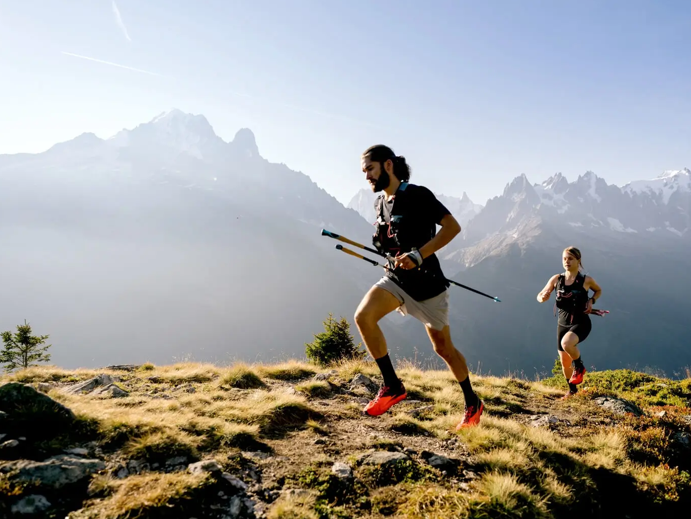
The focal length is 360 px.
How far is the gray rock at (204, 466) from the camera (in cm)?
343.4
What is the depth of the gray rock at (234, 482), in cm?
342.4
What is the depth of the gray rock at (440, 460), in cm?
416.0
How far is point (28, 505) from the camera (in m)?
2.689
